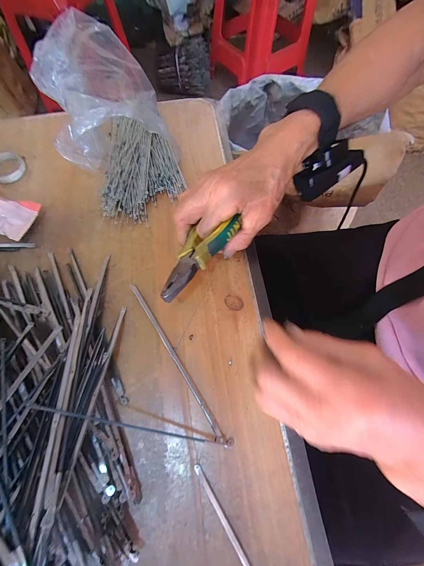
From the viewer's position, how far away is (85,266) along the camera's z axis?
28.0cm

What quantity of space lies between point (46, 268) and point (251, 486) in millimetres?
306

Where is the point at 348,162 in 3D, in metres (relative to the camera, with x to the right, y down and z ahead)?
(0.146, -0.128, 0.276)

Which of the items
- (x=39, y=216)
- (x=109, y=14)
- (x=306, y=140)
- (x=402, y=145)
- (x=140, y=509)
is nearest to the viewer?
(x=140, y=509)

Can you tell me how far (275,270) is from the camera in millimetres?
395

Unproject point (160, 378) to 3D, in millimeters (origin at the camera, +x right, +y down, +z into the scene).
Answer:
(-51, 95, 232)

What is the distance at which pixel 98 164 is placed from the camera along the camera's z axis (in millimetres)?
311

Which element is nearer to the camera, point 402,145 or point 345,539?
point 345,539

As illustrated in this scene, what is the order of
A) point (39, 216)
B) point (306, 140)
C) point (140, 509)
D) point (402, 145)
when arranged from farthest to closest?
point (402, 145)
point (39, 216)
point (306, 140)
point (140, 509)

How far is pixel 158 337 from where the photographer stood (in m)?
0.25

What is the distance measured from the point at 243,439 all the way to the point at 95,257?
0.25 meters

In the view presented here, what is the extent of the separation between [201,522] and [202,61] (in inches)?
68.67

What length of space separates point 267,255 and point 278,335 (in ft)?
0.81

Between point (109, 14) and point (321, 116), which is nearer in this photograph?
point (321, 116)

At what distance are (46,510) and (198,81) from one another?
1.71m

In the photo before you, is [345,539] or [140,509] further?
[345,539]

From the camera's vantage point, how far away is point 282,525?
0.19 m

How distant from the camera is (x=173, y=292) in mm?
213

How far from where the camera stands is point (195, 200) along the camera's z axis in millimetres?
242

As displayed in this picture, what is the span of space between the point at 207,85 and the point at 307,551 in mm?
1815

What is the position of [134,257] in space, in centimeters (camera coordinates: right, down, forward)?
(-9.2, -2.9, 28.4)

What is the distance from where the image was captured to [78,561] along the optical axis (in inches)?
5.81

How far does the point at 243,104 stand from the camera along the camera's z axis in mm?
589
